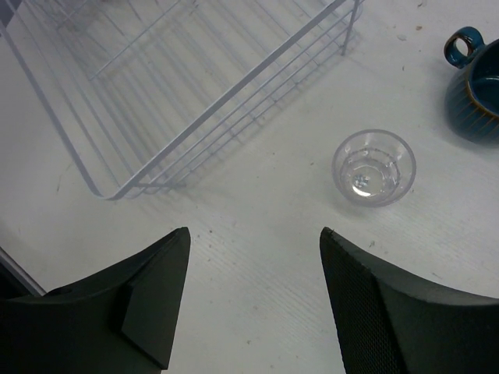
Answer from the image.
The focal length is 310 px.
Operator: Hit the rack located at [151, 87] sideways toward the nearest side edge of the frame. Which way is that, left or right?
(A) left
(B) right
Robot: A
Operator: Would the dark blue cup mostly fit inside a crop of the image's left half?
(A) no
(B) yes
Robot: A
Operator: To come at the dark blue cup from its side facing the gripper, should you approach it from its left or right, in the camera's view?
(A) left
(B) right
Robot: A
